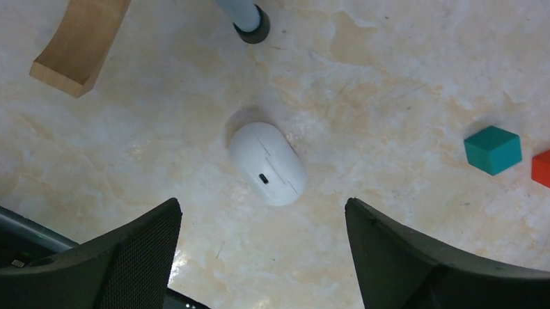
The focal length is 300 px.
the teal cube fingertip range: 7.6 inches
